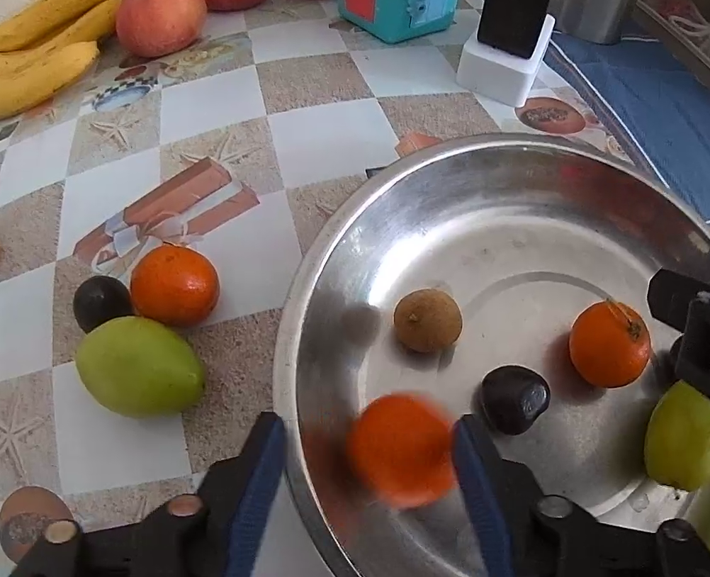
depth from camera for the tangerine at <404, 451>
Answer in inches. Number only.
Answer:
4.7
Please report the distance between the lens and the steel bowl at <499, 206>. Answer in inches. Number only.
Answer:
8.0
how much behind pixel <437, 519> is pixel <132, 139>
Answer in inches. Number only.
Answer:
3.6
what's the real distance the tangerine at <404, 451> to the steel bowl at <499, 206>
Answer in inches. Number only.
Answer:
5.3
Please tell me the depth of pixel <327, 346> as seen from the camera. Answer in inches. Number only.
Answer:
6.2
